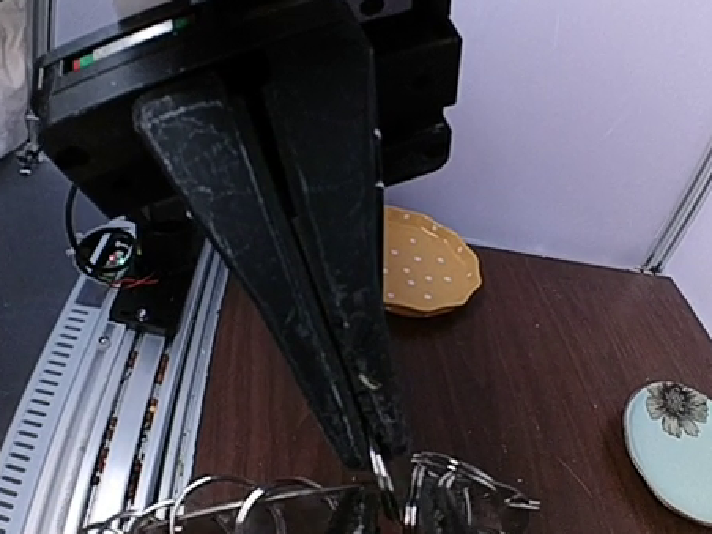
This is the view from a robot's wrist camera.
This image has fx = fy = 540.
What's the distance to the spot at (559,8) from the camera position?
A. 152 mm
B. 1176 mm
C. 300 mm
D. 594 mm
D.

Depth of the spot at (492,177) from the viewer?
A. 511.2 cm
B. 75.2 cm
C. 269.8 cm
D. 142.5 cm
B.

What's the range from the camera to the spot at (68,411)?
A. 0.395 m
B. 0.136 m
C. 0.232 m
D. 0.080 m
A.

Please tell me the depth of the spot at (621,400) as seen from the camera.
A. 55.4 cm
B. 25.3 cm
A.

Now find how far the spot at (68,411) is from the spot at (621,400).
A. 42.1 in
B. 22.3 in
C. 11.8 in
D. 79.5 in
B.

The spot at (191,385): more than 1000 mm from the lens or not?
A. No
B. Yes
A.

